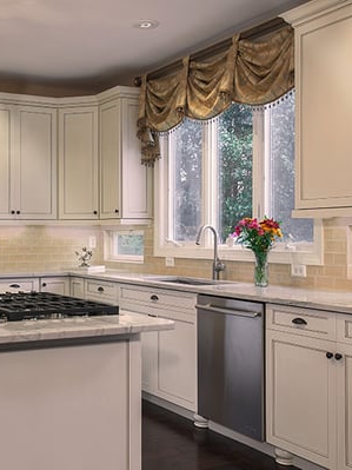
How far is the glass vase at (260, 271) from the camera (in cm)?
399.4
